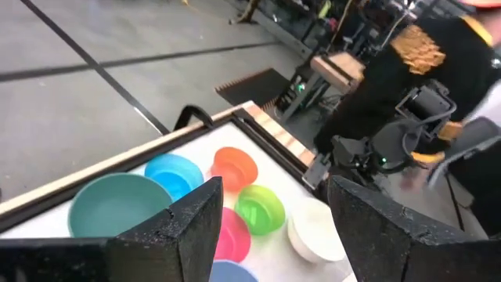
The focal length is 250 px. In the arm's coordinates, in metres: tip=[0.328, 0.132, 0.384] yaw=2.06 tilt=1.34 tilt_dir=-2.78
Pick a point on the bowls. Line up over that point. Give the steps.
Bowls: pixel (118, 205)
Where the gripper would land: below the picture
Error right in the picture ≈ -0.088 m
Error up in the picture ≈ 0.211 m
Picture right, in the arm's axes = (cos(yaw), sin(yaw)) = (cos(2.06), sin(2.06)) = (-0.470, 0.883)
Picture up, in the arm's axes = (-sin(yaw), cos(yaw)) = (-0.883, -0.470)
Move = error right × picture right + error up × picture up = -0.088 × (-0.470, 0.883) + 0.211 × (-0.883, -0.470) = (-0.145, -0.177) m
Goal = tip + move = (0.328, 0.132) + (-0.145, -0.177) = (0.183, -0.045) m
Distance to move = √((-0.145)² + (-0.177)²) = 0.229 m
Lined up to begin with (within 0.02 m)? 0.229 ≥ 0.02, so no
